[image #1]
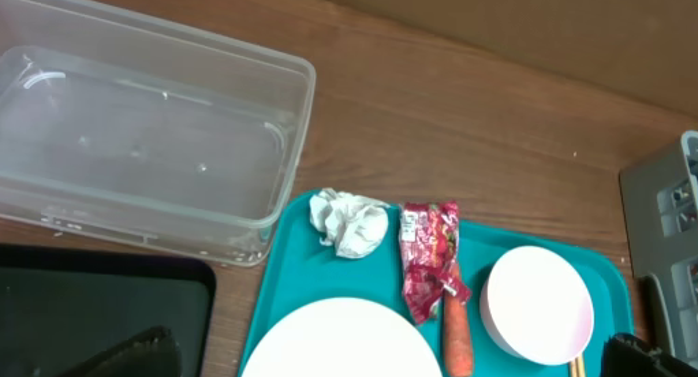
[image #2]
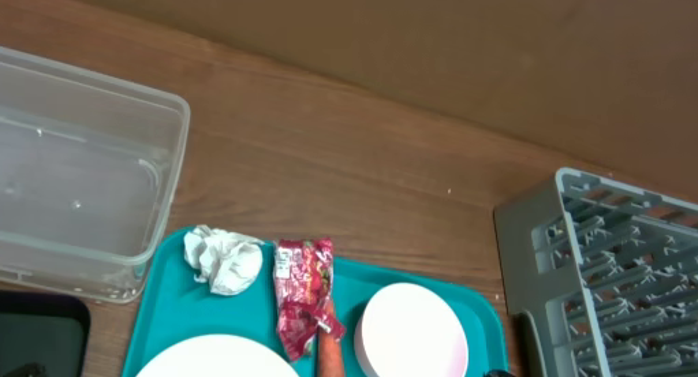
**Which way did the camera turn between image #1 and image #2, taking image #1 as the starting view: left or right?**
right

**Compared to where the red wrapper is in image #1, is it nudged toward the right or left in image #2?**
left

